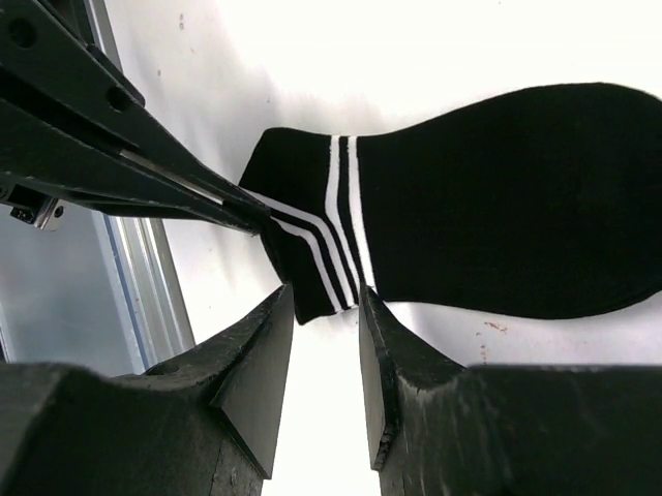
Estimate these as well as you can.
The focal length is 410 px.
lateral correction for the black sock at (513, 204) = Right
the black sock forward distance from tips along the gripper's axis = 1.0 inches
